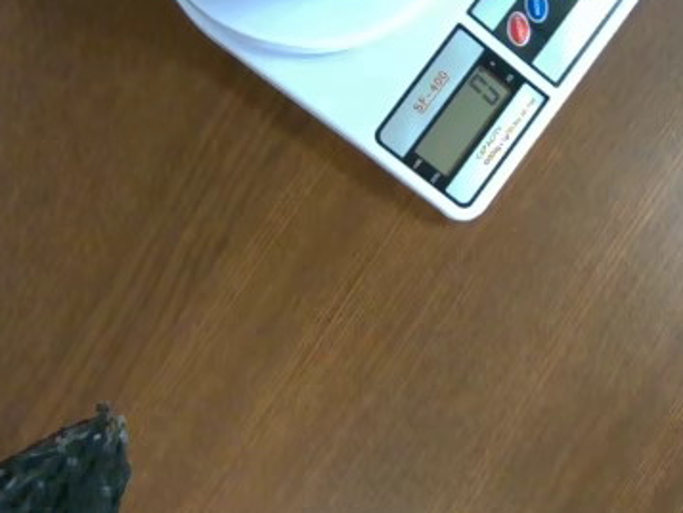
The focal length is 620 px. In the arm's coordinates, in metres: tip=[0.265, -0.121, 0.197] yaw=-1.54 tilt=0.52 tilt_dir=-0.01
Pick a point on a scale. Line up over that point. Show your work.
Scale: pixel (431, 50)
Where the gripper would land: (413, 336)
Error right in the image: about 0.006 m
Error up in the image: about 0.133 m
Image right, in the arm's axes = (cos(yaw), sin(yaw)) = (cos(-1.54), sin(-1.54)) = (0.031, -1.000)
Image up, in the arm's axes = (-sin(yaw), cos(yaw)) = (1.000, 0.031)
Move = error right * image right + error up * image up = 0.006 * (0.031, -1.000) + 0.133 * (1.000, 0.031) = (0.133, -0.002) m
Goal = tip + move = (0.265, -0.121) + (0.133, -0.002) = (0.398, -0.123) m
Distance to move = sqrt(0.133^2 + (-0.002)^2) = 0.133 m
Lined up to begin with (within 0.02 m)? 0.133 >= 0.02, so no
